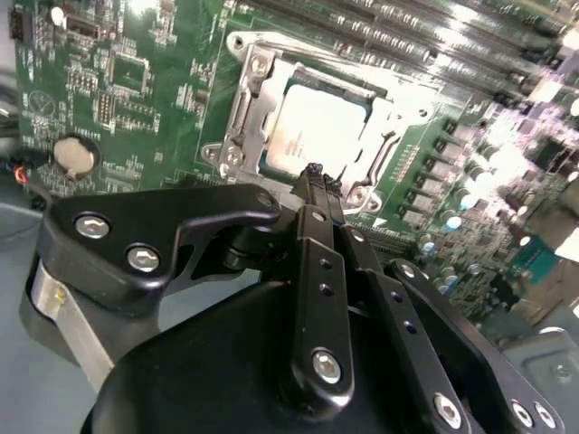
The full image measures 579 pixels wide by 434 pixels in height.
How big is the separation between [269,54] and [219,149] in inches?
2.12

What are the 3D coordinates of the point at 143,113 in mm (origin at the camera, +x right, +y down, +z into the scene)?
(-72, -51, 177)

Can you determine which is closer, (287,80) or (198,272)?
(198,272)

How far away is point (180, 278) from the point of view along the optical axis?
0.307 feet

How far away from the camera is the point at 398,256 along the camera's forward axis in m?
0.218

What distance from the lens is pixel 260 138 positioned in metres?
0.176

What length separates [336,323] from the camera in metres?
0.073

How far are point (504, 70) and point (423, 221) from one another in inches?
3.41

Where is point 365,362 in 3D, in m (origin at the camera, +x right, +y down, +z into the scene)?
(0.017, 0.032, 0.077)

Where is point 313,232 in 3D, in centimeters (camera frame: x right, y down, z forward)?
(0.8, 0.5, 10.7)

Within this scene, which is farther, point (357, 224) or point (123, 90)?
point (357, 224)

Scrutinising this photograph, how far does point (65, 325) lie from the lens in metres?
0.071

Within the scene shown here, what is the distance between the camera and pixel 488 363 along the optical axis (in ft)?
0.287

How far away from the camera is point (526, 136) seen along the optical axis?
181mm

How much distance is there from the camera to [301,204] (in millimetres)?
131

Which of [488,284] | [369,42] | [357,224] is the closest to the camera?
[369,42]

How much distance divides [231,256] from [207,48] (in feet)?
0.343

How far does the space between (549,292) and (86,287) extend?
23.9cm

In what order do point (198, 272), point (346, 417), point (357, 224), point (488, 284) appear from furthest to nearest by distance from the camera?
point (488, 284) → point (357, 224) → point (198, 272) → point (346, 417)

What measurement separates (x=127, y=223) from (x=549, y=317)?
0.762 ft

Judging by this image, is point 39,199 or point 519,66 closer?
point 519,66

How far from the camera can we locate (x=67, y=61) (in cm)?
16.5

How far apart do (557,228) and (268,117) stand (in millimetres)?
162
